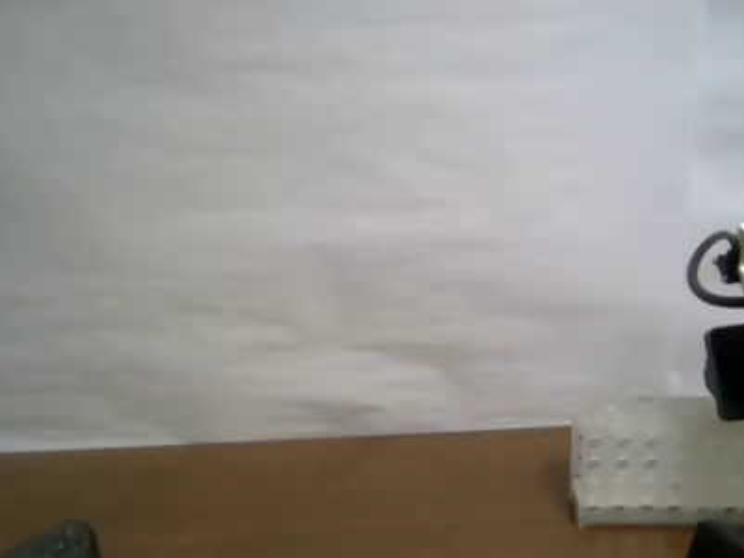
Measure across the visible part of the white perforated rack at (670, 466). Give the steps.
Physical size ≈ 10.2 cm
Opposite edges: (689, 521), (691, 399)
Size in pixels = √((691 - 689)² + (521 - 399)²) = 122 px
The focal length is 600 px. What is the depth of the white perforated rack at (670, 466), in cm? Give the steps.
Depth = focal length × physical size / size in pixels = 600 × 10.2 / 122 = 50.2 cm
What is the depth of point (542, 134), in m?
0.594
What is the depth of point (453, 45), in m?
0.574
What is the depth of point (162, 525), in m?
0.547
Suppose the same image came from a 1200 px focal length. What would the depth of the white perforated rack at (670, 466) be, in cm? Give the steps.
Depth = focal length × physical size / size in pixels = 1200 × 10.2 / 122 = 100.3 cm
